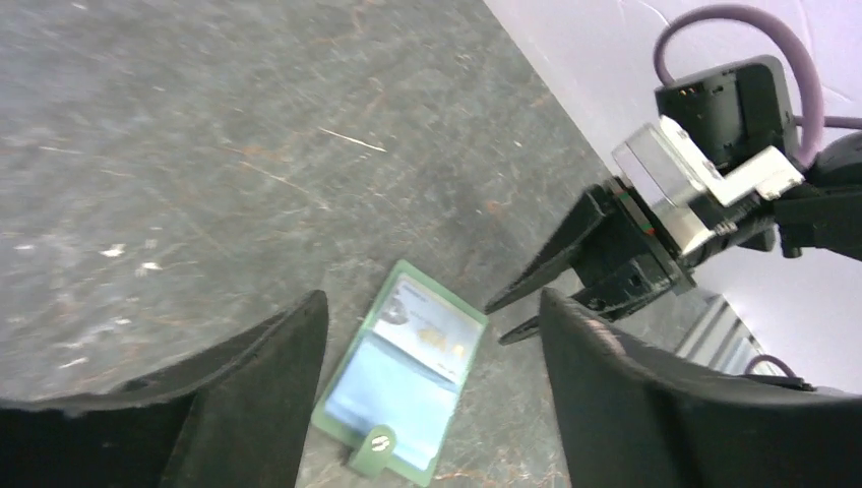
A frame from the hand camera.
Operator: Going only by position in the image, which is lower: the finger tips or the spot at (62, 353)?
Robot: the spot at (62, 353)
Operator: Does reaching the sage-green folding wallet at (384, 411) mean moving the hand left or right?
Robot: left
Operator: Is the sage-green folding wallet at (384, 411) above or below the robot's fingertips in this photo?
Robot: below
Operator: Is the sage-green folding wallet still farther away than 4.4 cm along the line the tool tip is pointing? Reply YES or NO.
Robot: NO
